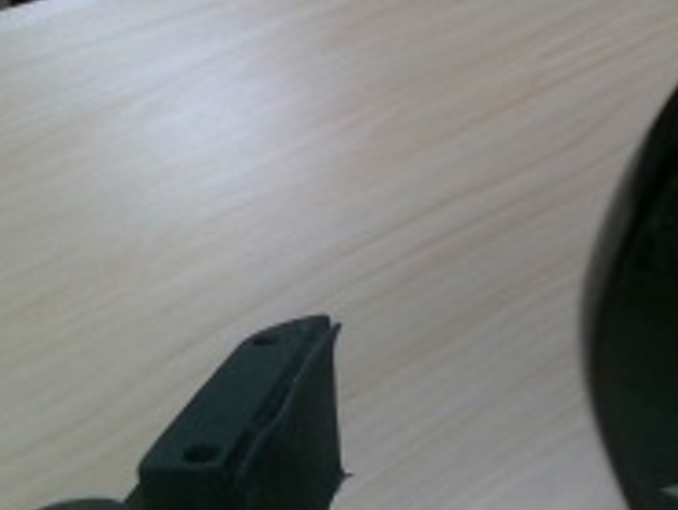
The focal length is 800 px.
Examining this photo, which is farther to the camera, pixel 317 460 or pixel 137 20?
pixel 137 20

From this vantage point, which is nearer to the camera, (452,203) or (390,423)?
(390,423)

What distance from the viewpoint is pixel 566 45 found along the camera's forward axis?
38.6cm

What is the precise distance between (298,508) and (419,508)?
0.481 feet

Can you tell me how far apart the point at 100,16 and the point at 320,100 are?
0.12 m

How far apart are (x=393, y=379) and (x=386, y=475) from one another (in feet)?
0.11

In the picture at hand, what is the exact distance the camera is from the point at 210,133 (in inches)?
13.65

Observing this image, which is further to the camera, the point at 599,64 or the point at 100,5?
the point at 100,5

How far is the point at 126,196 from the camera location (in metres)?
0.32

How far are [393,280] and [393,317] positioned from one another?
1.7 centimetres

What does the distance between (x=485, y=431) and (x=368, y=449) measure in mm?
36

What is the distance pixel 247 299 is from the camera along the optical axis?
0.928ft

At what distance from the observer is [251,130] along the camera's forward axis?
348 millimetres

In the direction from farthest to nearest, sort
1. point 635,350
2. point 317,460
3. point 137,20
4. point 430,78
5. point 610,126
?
point 137,20, point 430,78, point 610,126, point 635,350, point 317,460

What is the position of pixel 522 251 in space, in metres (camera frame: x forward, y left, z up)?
(0.291, -0.068, 0.001)

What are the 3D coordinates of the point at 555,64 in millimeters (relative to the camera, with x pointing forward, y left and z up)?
(375, -103, 91)

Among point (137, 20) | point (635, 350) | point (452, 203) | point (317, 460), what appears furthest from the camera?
point (137, 20)

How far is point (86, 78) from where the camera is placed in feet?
1.24

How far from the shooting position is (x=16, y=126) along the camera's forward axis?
35.5 cm

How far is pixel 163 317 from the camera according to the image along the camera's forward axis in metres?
0.28

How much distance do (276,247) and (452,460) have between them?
0.11 meters

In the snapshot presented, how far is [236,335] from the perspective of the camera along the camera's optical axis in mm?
272

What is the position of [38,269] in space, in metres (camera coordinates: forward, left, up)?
(0.298, 0.101, -0.006)
